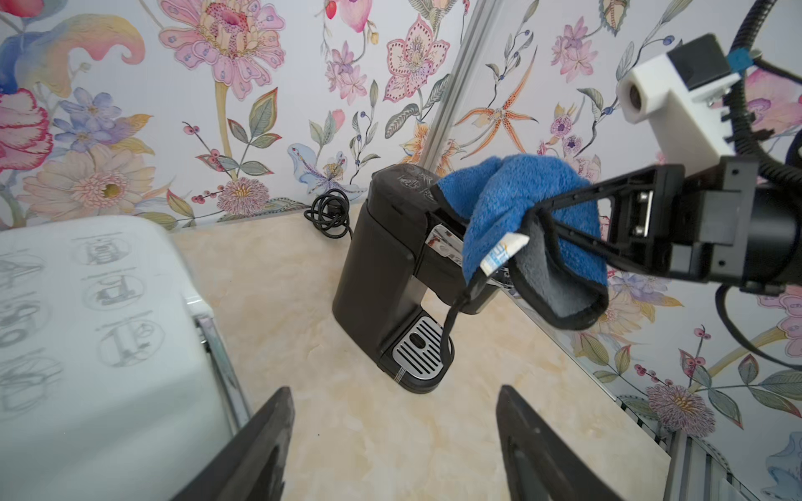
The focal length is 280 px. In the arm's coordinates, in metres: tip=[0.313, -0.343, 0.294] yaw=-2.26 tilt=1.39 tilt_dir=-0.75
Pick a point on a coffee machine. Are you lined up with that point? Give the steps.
Coffee machine: pixel (405, 253)
Spot straight below the gripper: below the image
Error right in the image ≈ 0.040 m
Error up in the image ≈ 0.198 m
Image right, in the arm's axes = (cos(yaw), sin(yaw)) = (cos(-2.26), sin(-2.26)) = (-0.636, -0.772)
Image up, in the arm's axes = (-sin(yaw), cos(yaw)) = (0.772, -0.636)
Move = error right × image right + error up × image up = 0.040 × (-0.636, -0.772) + 0.198 × (0.772, -0.636) = (0.127, -0.157) m
Goal = tip + move = (0.313, -0.343) + (0.127, -0.157) = (0.440, -0.500) m
Length of the move = √(0.127² + (-0.157)²) = 0.202 m
Lined up (within 0.02 m)? 0.202 ≥ 0.02, so no
